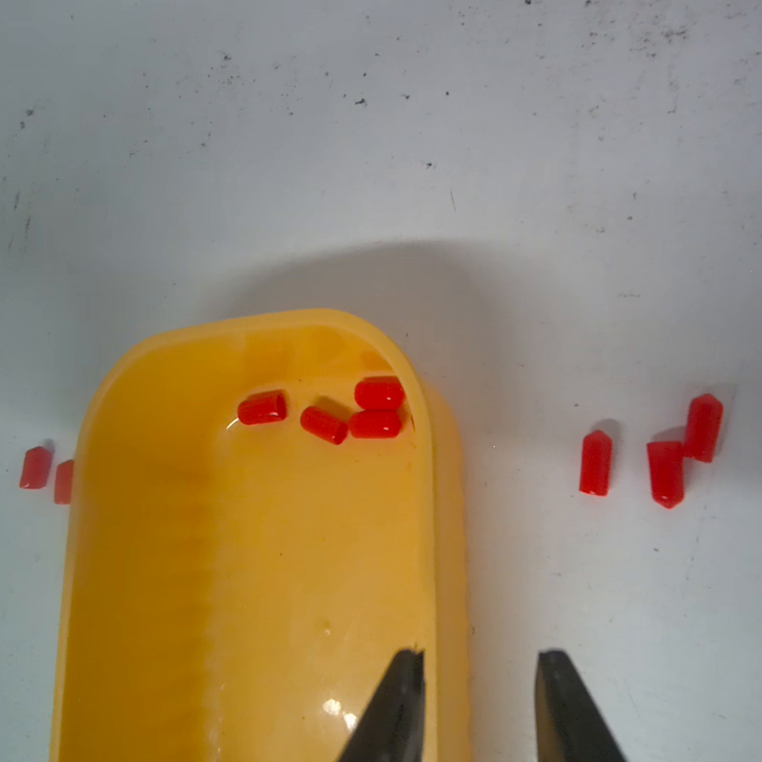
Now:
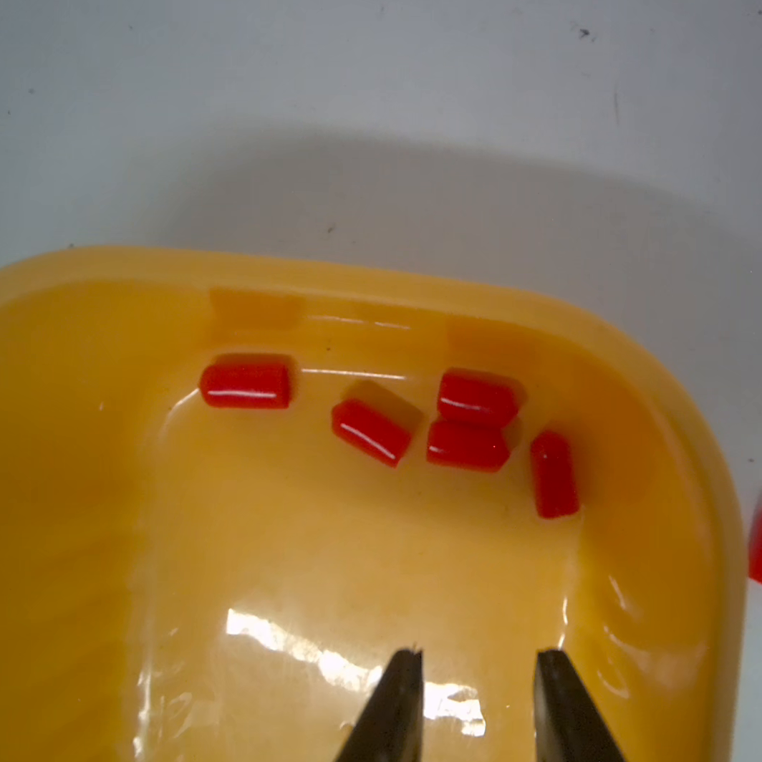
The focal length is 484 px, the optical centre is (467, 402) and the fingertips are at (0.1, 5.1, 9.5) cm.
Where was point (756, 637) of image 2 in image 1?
[602, 543]
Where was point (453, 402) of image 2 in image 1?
[367, 399]
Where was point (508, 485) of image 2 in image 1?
[406, 445]
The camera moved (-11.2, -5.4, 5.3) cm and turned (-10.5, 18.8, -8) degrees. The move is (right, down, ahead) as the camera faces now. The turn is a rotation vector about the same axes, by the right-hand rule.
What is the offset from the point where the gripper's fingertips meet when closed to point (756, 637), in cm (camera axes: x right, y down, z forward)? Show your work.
Same point in image 1: (602, 543)
Lens distortion: small
Corrected for the turn = (602, 543) rotated by (10.5, -18.8, 8) degrees = (425, 453)
Parallax in x = 425 − 756 = -331 px
Pixels from centre = 425 − 467 = -42 px
Depth = (focal length × move right − pixels from centre × move ahead) ÷ parallax = (484 × (-11.2) − (-42) × 5.3) ÷ (-331) = (-5420.8 − (-222.6)) ÷ (-331) = -5198.2 ÷ (-331) = 15.7 cm
Right of the camera ≈ 9.4 cm
Down from the camera ≈ 7.1 cm
From the fingertips = (right, down, depth) − fingertips = (9.4, 7.1, 15.7) − (0.1, 5.1, 9.5) = (9.3, 2.0, 6.2) cm
Between the fingers? no
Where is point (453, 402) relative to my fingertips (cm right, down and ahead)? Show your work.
Same point in image 1: (367, 399)
Lens distortion: small
Corrected for the turn = (367, 399) rotated by (10.5, -18.8, 8) degrees = (186, 273)
Parallax in x = 186 − 453 = -267 px
Pixels from centre = 186 − 467 = -281 px
Depth = (focal length × move right − pixels from centre × move ahead) ÷ parallax = (484 × (-11.2) − (-281) × 5.3) ÷ (-267) = (-5420.8 − (-1489.3)) ÷ (-267) = -3931.5 ÷ (-267) = 14.7 cm
Right of the camera = (x − centre x) × depth ÷ focal length = (453 − 467) × 14.7 ÷ 484 = -0.4 cm
Down from the camera = (y − centre y) × depth ÷ focal length = (402 − 402) × 14.7 ÷ 484 = 0.0 cm
From the fingertips = (right, down, depth) − fingertips = (-0.4, 0.0, 14.7) − (0.1, 5.1, 9.5) = (-0.5, -5.1, 5.2) cm
Between the fingers? no
